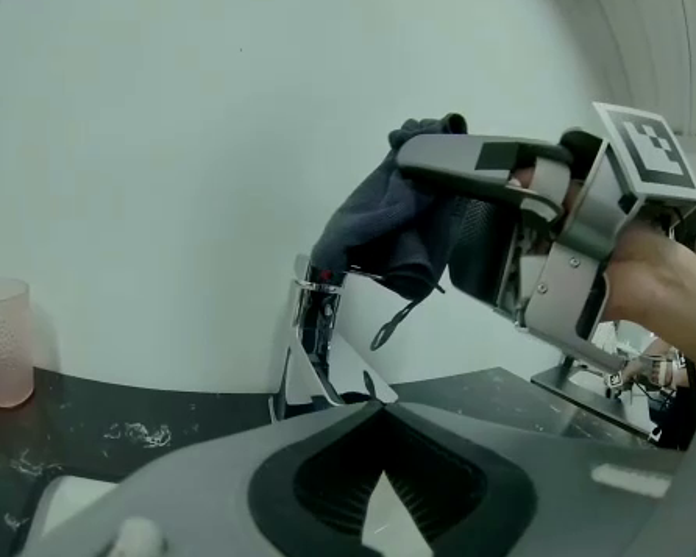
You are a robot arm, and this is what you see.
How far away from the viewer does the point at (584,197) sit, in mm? It's 77 mm away.
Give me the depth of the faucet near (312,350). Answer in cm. About 19.6 cm.
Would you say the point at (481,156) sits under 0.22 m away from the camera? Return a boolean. True
